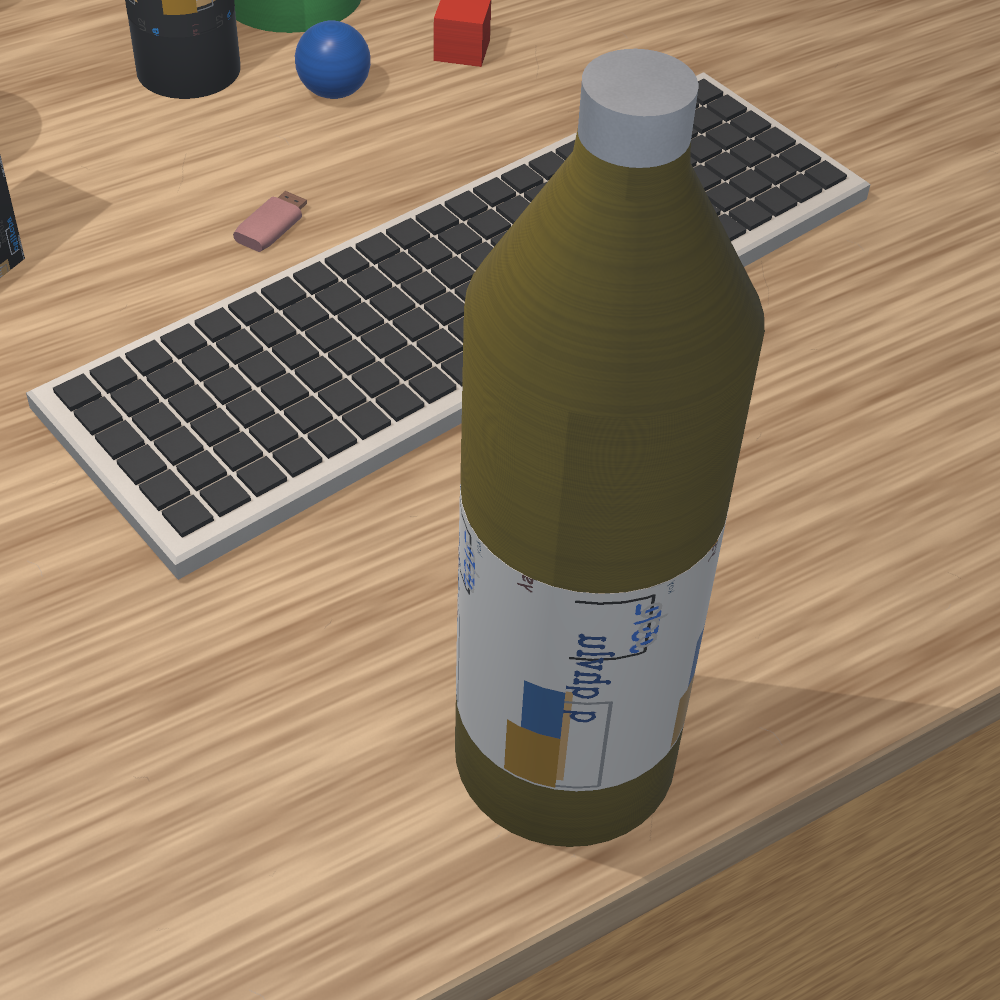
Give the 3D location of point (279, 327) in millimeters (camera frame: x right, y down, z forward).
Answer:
(-106, -83, 788)

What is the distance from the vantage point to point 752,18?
101.2cm

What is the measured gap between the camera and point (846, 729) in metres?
0.67

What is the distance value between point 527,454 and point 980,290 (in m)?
0.46

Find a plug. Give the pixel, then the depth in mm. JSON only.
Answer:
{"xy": [270, 221], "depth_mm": 854}

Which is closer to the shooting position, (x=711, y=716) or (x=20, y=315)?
(x=711, y=716)

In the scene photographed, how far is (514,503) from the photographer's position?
49.3 cm

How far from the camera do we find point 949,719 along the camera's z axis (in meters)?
0.67

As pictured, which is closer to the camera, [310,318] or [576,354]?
[576,354]

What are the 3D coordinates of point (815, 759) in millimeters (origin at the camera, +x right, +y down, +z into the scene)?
(126, 103, 655)

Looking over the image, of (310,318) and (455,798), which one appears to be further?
(310,318)

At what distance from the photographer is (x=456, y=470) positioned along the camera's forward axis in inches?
29.64

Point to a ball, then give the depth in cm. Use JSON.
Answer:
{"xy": [332, 59], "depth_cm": 90.9}

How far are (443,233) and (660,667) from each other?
1.165 feet

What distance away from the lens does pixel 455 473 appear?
2.466 ft

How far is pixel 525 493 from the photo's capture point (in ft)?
1.60

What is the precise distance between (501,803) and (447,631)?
0.10 m

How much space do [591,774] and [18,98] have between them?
0.56 meters

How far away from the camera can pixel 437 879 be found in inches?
24.20
